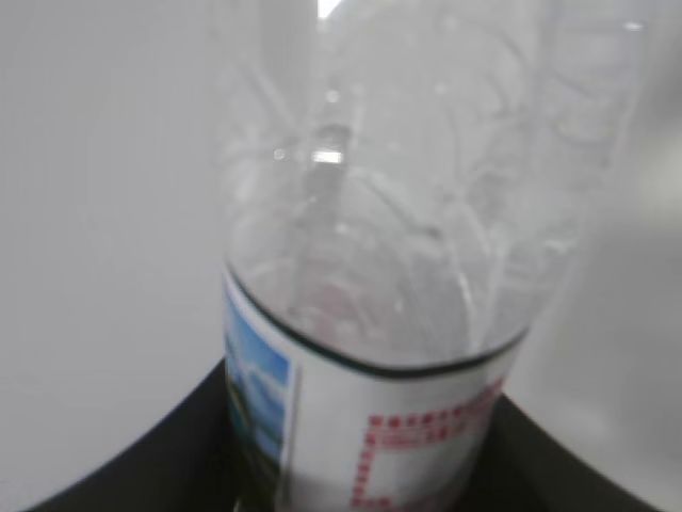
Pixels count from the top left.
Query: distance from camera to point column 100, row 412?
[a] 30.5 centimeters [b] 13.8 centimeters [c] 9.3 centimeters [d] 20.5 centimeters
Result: a
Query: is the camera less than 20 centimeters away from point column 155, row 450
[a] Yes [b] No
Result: a
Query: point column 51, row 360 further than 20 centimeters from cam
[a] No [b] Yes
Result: b
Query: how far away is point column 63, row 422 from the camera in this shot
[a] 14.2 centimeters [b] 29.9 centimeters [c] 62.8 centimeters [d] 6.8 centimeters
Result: b
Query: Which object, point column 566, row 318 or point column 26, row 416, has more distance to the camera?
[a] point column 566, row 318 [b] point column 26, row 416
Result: b
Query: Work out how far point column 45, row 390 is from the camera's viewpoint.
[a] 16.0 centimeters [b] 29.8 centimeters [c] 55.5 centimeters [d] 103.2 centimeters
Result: b
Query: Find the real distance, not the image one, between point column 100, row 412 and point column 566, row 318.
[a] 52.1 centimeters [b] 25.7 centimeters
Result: b
